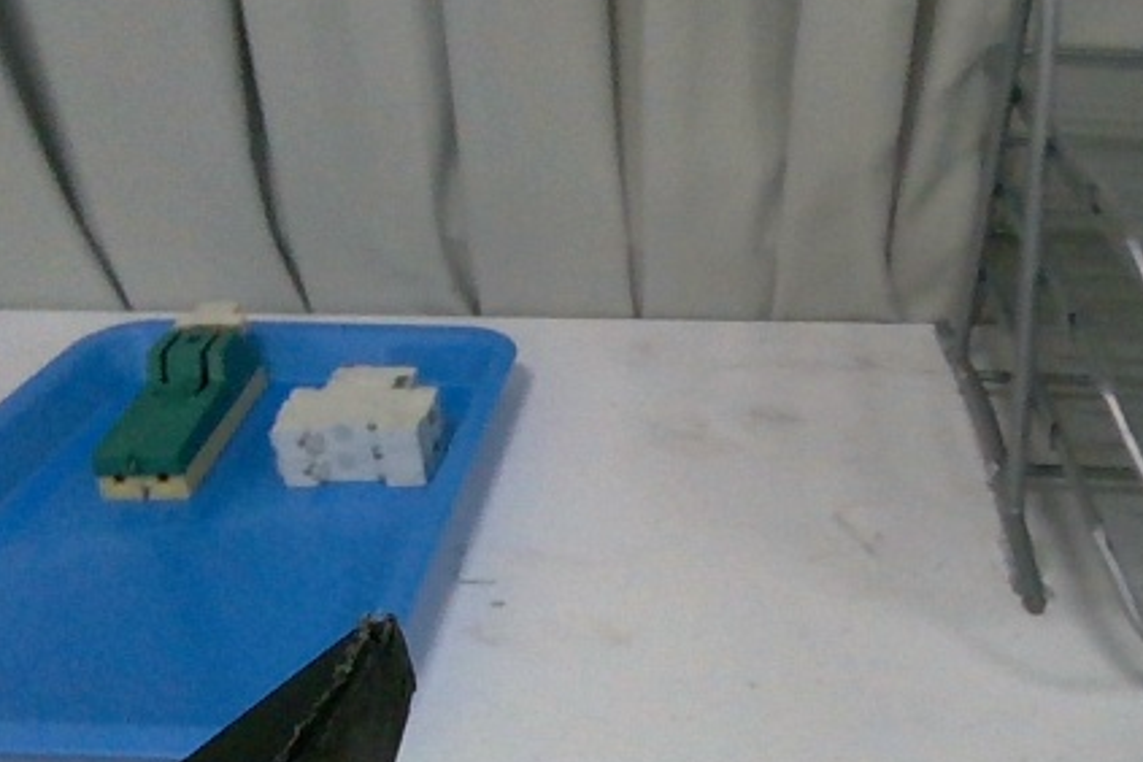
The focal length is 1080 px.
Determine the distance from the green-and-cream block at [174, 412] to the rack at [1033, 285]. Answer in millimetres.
457 millimetres.
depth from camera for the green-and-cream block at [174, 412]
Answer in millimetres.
585 millimetres.
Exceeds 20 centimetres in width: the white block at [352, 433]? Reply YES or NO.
NO.
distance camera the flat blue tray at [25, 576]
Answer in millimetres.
517 millimetres.
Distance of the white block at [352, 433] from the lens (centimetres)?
56 centimetres.
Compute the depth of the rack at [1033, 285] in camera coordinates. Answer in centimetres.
51 centimetres.
